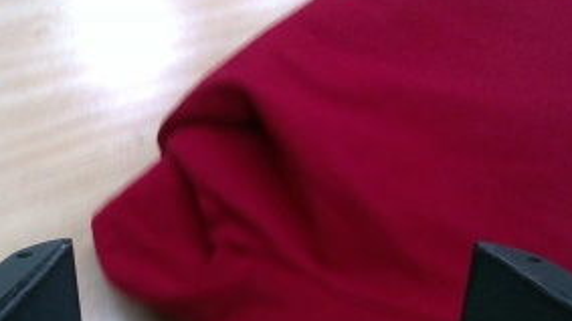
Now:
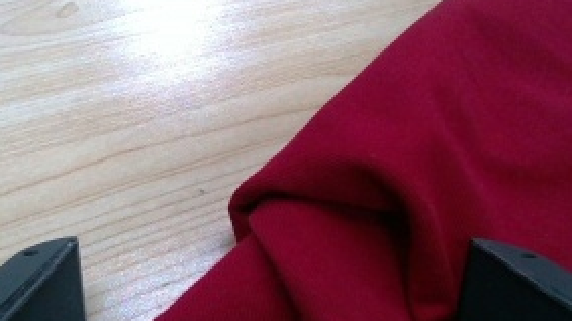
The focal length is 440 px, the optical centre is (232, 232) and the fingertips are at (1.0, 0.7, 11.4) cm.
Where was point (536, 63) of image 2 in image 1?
[348, 43]
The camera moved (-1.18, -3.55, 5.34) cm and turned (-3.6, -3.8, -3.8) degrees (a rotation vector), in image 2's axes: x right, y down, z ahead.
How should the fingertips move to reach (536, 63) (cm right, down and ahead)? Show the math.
Same point in image 1: (348, 43)
Lens distortion: small
Without the rotation = (348, 43) rotated by (3.6, 3.8, 3.8) degrees = (398, 14)
Shift in x = 398 - 536 = -138 px
Pixels from centre = 398 - 232 = 166 px
Depth = (focal length * move right - pixels from centre * move ahead) / shift = (440 * (-1.18) - 166 * 5.34) / (-138) = (-519.2 - 886.44) / (-138) = -1405.64 / (-138) = 10.2 cm
Right of the camera = (x - centre x) * depth / focal length = (536 - 232) * 10.2 / 440 = 7.0 cm
Down from the camera = (y - centre y) * depth / focal length = (63 - 232) * 10.2 / 440 = -3.9 cm
Offset = (right, down, depth) - fingertips = (7.0, -3.9, 10.2) - (1.0, 0.7, 11.4) = (6.0, -4.6, -1.2) cm
Is that point where the fingertips would close? no
